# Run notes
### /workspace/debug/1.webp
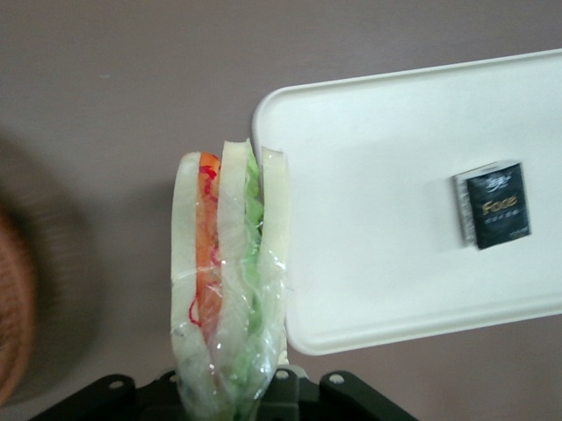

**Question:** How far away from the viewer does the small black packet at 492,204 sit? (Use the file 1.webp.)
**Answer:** 12.4 in.

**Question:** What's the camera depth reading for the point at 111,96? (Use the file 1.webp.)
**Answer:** 11.9 in.

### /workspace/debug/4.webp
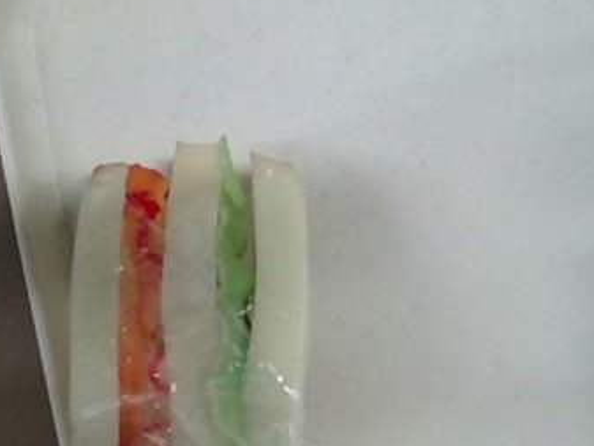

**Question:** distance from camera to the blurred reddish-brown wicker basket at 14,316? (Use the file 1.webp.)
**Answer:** 11.0 in.

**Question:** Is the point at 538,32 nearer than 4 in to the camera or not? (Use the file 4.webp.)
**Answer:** No.

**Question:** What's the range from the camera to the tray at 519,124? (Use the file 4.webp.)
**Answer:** 7.7 in.

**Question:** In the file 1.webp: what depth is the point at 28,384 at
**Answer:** 13.7 in.

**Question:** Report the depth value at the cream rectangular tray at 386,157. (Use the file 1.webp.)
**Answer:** 12.9 in.

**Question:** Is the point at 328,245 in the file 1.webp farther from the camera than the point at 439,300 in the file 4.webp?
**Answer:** Yes.

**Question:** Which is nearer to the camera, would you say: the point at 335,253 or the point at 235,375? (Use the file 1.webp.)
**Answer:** The point at 235,375.

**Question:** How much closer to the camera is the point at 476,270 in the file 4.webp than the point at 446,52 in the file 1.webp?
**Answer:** 4.4 in.

